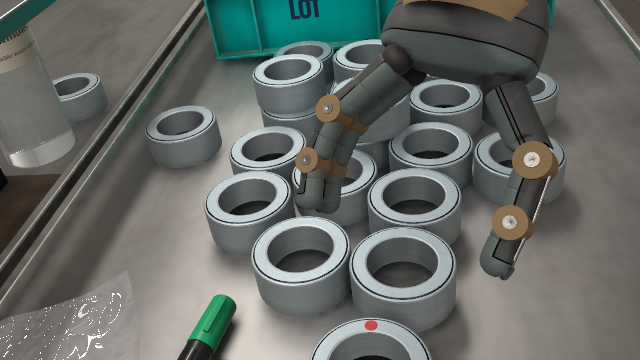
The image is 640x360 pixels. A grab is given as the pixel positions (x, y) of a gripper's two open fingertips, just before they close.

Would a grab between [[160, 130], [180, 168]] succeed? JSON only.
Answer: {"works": true}

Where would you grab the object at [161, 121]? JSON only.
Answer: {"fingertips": [[140, 155], [230, 130]]}

